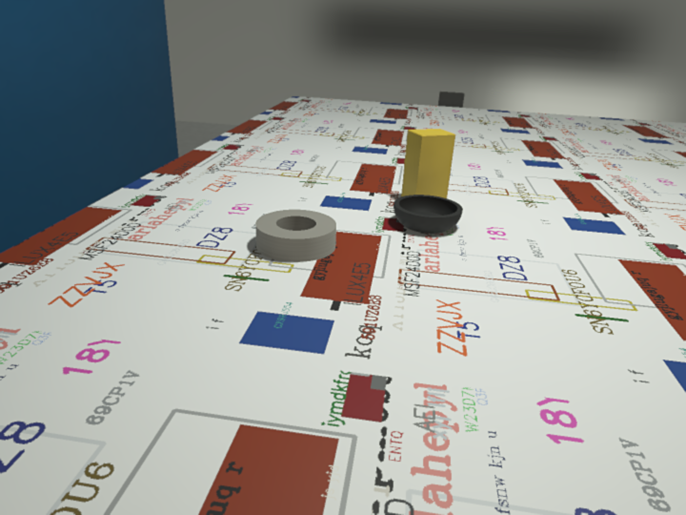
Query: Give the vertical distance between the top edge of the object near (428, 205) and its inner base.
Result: 1.4 centimetres
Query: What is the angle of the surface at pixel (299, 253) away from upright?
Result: 0°
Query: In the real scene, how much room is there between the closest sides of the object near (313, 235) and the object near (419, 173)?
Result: 12.1 centimetres
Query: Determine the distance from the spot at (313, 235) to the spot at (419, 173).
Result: 16.2 centimetres
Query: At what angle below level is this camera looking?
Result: 25°
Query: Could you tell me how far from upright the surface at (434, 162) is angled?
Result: 0°
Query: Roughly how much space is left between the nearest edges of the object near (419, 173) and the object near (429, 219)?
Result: 1.7 centimetres
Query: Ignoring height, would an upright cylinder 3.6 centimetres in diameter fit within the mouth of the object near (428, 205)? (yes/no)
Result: yes
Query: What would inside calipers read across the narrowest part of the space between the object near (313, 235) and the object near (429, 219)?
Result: 6.5 centimetres
